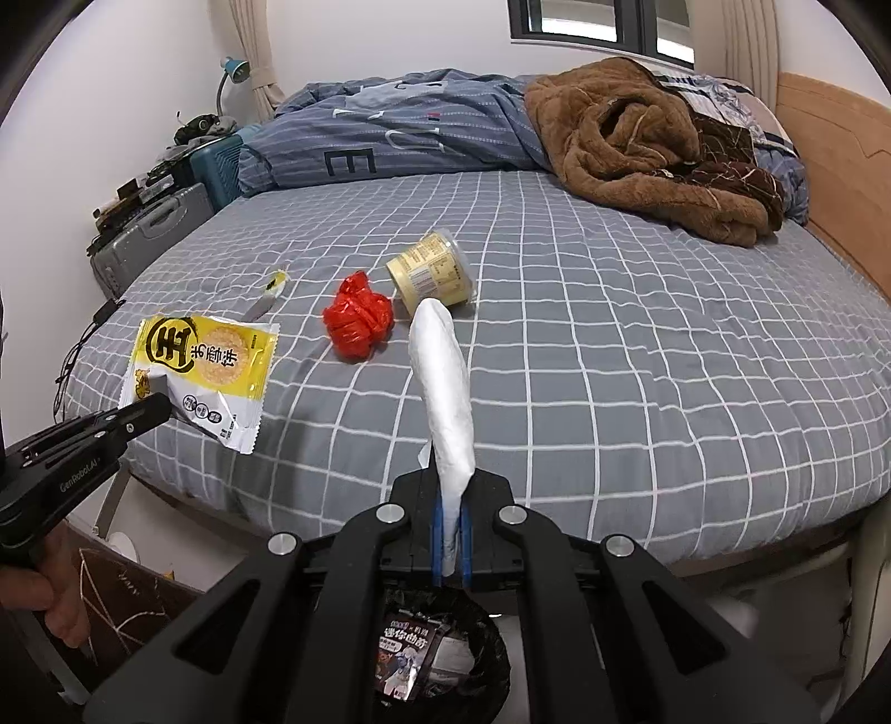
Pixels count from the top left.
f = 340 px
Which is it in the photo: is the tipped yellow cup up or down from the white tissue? up
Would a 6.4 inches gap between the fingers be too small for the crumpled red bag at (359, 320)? No
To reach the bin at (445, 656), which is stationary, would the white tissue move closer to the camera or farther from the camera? farther
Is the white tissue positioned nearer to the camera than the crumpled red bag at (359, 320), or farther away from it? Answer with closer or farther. closer
